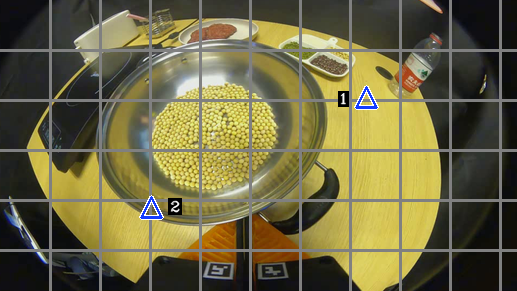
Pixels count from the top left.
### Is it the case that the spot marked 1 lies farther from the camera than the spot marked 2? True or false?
true

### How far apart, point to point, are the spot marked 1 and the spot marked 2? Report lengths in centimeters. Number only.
39.0

